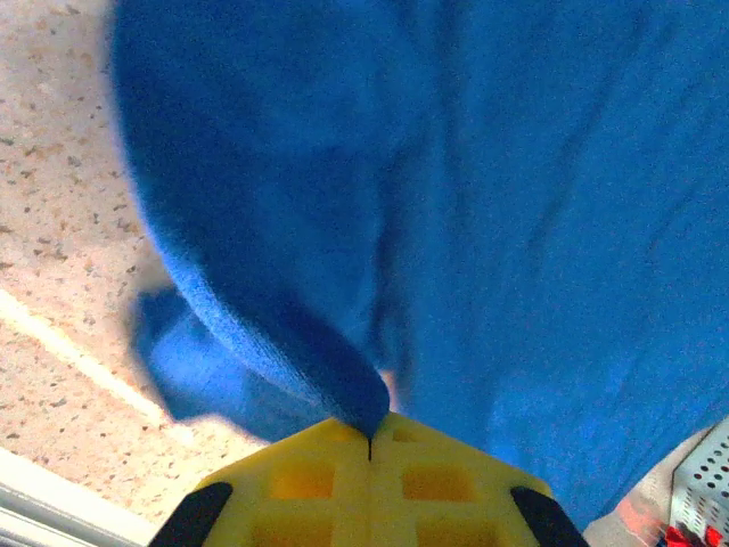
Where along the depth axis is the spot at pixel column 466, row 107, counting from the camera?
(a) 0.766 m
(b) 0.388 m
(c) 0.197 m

(c) 0.197 m

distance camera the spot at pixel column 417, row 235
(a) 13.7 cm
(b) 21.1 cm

(b) 21.1 cm

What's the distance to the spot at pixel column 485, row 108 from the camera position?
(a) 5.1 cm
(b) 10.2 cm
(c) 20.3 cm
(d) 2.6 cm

(c) 20.3 cm

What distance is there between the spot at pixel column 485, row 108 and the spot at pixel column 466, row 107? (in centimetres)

1.2 cm

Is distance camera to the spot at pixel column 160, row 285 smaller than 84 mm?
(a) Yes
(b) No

(b) No

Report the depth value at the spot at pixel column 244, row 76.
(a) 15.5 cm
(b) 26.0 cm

(a) 15.5 cm

